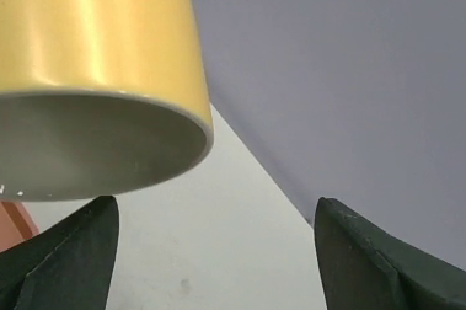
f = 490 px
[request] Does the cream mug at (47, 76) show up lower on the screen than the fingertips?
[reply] No
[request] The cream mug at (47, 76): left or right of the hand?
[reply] Left!
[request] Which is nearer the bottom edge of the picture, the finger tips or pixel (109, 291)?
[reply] Pixel (109, 291)
